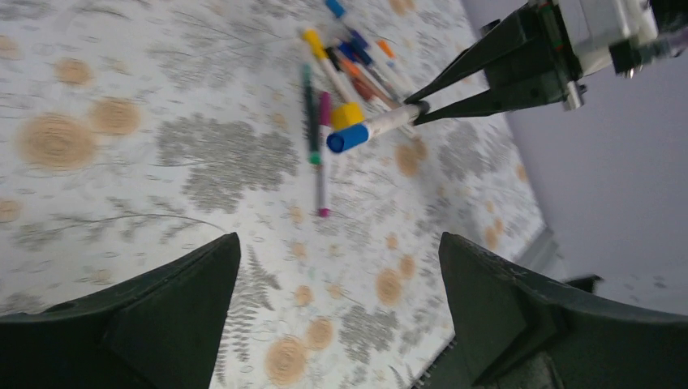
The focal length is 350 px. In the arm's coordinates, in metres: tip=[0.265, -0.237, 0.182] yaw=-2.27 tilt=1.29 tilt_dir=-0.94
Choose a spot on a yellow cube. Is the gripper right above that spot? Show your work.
Yellow cube: pixel (347, 115)
Spot straight below the gripper: (202, 276)
Error right in the image ≈ 0.123 m
Error up in the image ≈ 0.180 m
Image right, in the arm's axes = (cos(yaw), sin(yaw)) = (cos(-2.27), sin(-2.27)) = (-0.644, -0.765)
Image up, in the arm's axes = (-sin(yaw), cos(yaw)) = (0.765, -0.644)
Move = error right * image right + error up * image up = 0.123 * (-0.644, -0.765) + 0.180 * (0.765, -0.644) = (0.058, -0.210) m
Target = tip + move = (0.265, -0.237) + (0.058, -0.210) = (0.323, -0.447) m
Length of the move = sqrt(0.058^2 + (-0.210)^2) = 0.218 m
Lined up (within 0.02 m)? 0.218 >= 0.02, so no
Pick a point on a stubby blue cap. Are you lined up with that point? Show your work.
Stubby blue cap: pixel (345, 139)
Spot straight below the gripper: (202, 276)
Error right in the image ≈ 0.043 m
Error up in the image ≈ 0.084 m
Image right, in the arm's axes = (cos(yaw), sin(yaw)) = (cos(-2.27), sin(-2.27)) = (-0.644, -0.765)
Image up, in the arm's axes = (-sin(yaw), cos(yaw)) = (0.765, -0.644)
Move = error right * image right + error up * image up = 0.043 * (-0.644, -0.765) + 0.084 * (0.765, -0.644) = (0.037, -0.087) m
Target = tip + move = (0.265, -0.237) + (0.037, -0.087) = (0.302, -0.324) m
Length of the move = sqrt(0.037^2 + (-0.087)^2) = 0.095 m
Lined up (within 0.02 m)? 0.095 >= 0.02, so no
